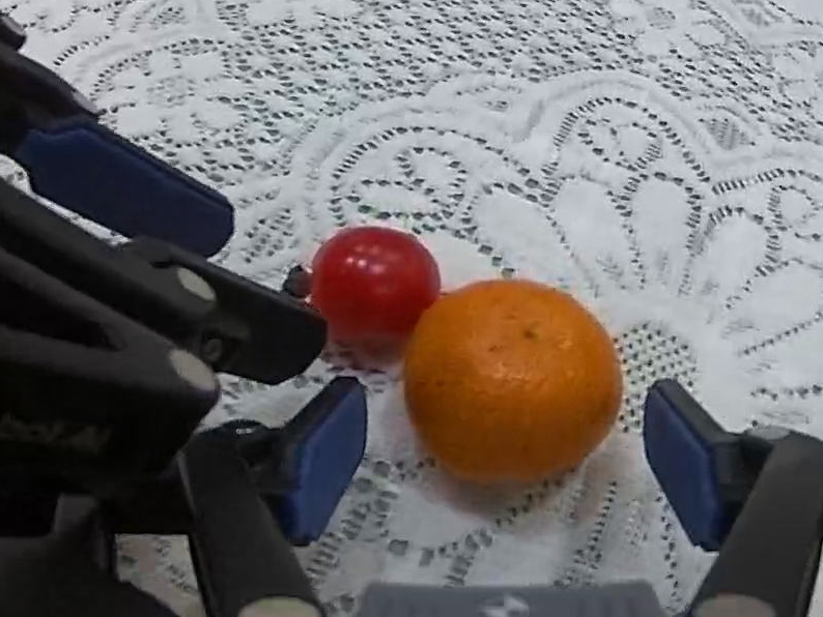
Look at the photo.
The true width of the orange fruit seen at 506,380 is 4.7 centimeters.
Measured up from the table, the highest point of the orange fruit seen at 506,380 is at 3.7 centimeters.
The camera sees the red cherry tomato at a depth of 17.9 centimeters.
